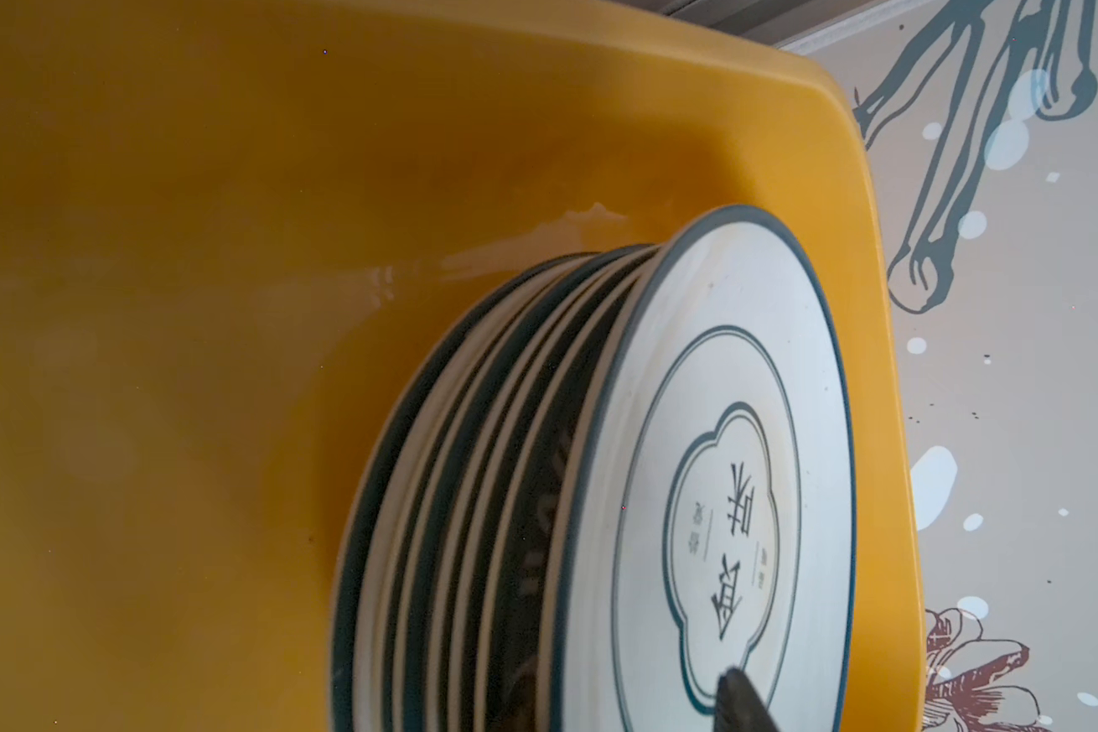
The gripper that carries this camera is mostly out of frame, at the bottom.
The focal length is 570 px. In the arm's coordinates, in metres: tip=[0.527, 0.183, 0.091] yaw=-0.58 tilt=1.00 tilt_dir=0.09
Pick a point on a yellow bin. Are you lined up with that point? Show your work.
Yellow bin: pixel (105, 646)
Where the gripper would land, going straight down: (621, 700)
Error right in the image ≈ -0.053 m
Error up in the image ≈ 0.007 m
Image right, in the arm's axes = (cos(yaw), sin(yaw)) = (cos(-0.58), sin(-0.58)) = (0.836, -0.548)
Image up, in the arm's axes = (-sin(yaw), cos(yaw)) = (0.548, 0.836)
Move = error right · image right + error up · image up = -0.053 · (0.836, -0.548) + 0.007 · (0.548, 0.836) = (-0.040, 0.035) m
Target = tip + move = (0.527, 0.183) + (-0.040, 0.035) = (0.487, 0.218) m
Length of the move = √((-0.040)² + 0.035²) = 0.053 m
Lined up (within 0.02 m)? 0.053 ≥ 0.02, so no
